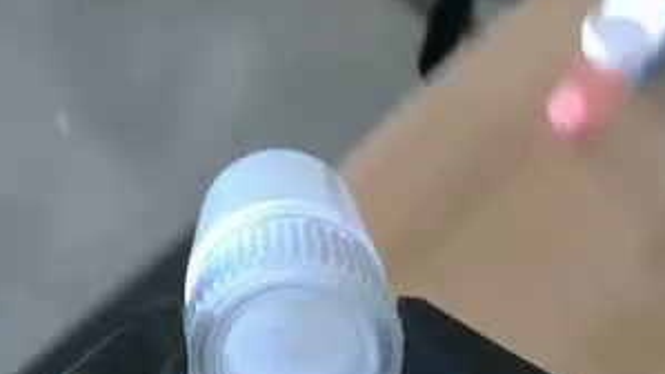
farther from camera (the white bottle located at (283, 301) vs the spot at pixel (279, 10)): the spot at pixel (279, 10)
range to the spot at pixel (648, 18): 0.351 metres
depth order the spot at pixel (452, 326) vs the spot at pixel (52, 34) - farther: the spot at pixel (52, 34)
